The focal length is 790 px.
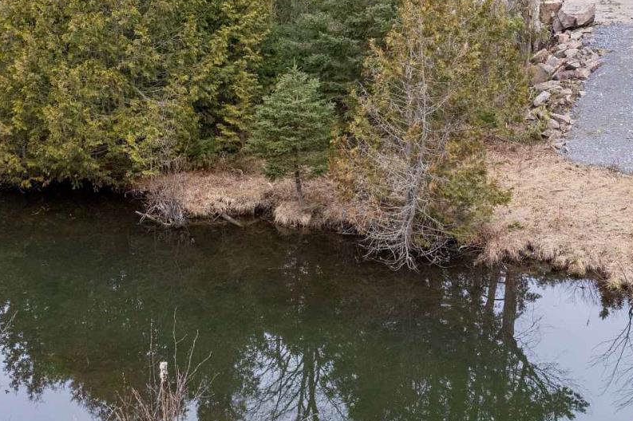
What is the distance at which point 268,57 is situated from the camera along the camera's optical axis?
20996mm

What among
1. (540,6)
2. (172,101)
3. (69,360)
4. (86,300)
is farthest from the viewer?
(540,6)

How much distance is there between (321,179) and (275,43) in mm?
4069

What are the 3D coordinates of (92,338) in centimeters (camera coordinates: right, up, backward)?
(-395, -224, -1427)

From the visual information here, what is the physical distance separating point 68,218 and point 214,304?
650 centimetres

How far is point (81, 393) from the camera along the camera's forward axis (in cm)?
1246

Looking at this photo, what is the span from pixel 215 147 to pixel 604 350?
36.8 ft

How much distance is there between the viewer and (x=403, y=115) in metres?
15.2

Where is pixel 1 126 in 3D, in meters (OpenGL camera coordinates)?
(-7.81, 2.12, -19.73)

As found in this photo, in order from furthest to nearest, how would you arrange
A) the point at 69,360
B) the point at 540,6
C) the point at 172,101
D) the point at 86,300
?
the point at 540,6
the point at 172,101
the point at 86,300
the point at 69,360

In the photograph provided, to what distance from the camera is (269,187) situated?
65.0ft

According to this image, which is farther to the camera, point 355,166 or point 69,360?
point 355,166

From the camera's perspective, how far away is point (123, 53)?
1930cm

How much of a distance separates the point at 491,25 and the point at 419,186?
344 cm

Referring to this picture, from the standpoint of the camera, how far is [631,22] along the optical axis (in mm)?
26594

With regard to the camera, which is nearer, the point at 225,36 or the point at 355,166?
the point at 355,166

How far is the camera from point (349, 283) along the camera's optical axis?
16.2 metres

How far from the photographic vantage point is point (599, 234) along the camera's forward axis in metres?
16.1

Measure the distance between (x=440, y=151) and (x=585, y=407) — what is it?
5411 mm

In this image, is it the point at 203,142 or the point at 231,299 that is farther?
the point at 203,142

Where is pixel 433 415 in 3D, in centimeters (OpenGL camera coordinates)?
(176, -308, -1209)

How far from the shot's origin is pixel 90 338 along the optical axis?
14267mm

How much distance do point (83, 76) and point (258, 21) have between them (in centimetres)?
461
